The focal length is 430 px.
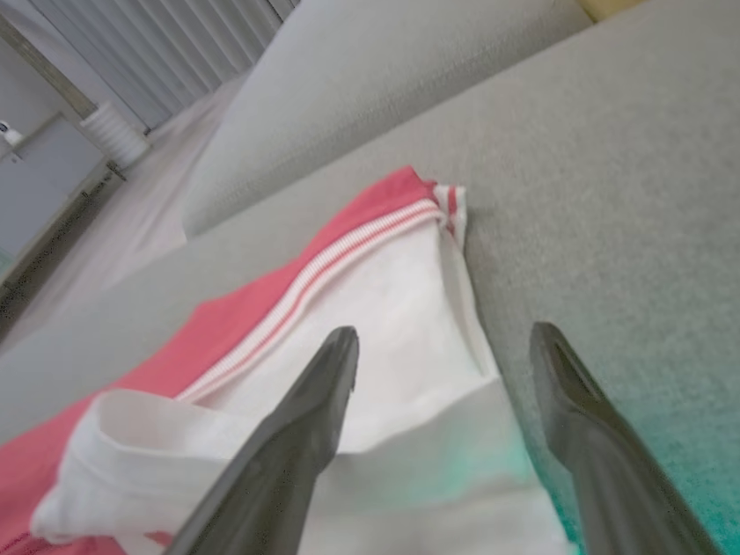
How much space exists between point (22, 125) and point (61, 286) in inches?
57.52

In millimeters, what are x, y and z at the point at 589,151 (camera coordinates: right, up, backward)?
(86, 50, -163)

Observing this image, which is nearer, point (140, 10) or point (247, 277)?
point (247, 277)

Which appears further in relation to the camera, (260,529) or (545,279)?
(545,279)

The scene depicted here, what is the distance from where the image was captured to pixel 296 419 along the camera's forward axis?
0.080 meters

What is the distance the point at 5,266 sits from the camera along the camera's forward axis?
7.290ft

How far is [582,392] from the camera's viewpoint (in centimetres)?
7.7

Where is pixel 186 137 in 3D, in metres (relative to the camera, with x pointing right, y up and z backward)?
(-1.119, 0.863, -2.939)

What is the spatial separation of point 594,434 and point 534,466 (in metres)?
0.035

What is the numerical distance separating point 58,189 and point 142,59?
58.71 inches

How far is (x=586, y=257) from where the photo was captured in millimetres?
130

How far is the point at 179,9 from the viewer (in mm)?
3339

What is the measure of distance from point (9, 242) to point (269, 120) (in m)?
2.312

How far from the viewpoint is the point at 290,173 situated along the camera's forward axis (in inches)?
20.68

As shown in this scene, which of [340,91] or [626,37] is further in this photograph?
[340,91]

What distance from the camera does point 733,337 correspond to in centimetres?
9.1

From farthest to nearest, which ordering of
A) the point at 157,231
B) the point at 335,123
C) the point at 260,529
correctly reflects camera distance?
the point at 157,231, the point at 335,123, the point at 260,529

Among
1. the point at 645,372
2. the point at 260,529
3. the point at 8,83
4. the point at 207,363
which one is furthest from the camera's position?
the point at 8,83

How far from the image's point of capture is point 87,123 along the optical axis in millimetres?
3088

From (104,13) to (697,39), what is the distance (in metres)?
4.161

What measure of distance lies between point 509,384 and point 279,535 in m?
0.073

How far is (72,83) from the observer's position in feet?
10.171

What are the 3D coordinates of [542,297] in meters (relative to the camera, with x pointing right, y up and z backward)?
(0.053, -0.006, -0.129)
